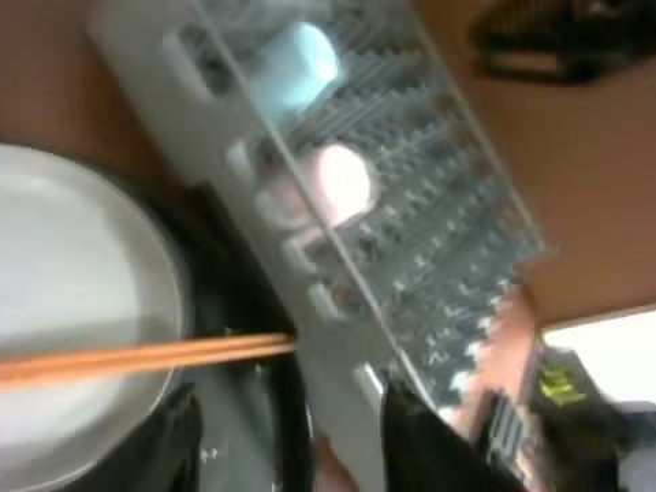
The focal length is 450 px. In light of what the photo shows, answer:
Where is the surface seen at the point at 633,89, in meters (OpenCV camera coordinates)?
(0.460, -0.237, 0.701)

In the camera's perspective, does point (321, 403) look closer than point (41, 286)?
No

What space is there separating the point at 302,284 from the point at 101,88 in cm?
22.1

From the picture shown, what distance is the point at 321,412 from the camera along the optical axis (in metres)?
0.368

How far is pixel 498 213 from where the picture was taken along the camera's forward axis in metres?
0.656

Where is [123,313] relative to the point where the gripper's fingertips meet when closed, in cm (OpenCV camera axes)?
(-12.4, 1.0, 18.1)

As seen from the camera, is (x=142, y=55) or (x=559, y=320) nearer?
(x=142, y=55)

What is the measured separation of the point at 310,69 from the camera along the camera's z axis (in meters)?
0.380

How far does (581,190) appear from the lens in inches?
30.68

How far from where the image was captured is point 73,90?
316 mm

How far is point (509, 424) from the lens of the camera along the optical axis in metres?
0.573

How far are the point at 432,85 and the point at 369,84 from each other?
180 millimetres

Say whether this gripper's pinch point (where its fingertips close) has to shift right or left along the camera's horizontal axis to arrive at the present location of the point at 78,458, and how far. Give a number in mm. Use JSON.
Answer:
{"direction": "left", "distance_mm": 125}

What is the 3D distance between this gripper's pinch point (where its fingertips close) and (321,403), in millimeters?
286

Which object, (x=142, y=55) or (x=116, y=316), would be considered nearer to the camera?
(x=116, y=316)

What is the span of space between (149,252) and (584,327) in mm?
831

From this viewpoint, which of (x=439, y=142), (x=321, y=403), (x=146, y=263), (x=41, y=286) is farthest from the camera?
(x=439, y=142)

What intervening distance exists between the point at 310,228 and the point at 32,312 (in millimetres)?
185

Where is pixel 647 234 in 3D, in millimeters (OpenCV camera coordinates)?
(521, -19, 760)

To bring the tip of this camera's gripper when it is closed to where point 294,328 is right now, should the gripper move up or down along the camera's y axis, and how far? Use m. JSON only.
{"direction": "down", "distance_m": 0.031}

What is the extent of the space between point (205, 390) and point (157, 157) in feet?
0.610

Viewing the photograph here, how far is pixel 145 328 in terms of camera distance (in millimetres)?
282

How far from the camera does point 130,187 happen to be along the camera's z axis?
11.54 inches

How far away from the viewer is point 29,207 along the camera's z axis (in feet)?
0.836

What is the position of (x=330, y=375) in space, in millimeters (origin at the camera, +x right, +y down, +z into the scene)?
(1, 102, 351)

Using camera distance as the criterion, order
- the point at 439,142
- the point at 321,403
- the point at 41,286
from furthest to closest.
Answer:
the point at 439,142
the point at 321,403
the point at 41,286

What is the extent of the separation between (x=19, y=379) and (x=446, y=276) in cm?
37.3
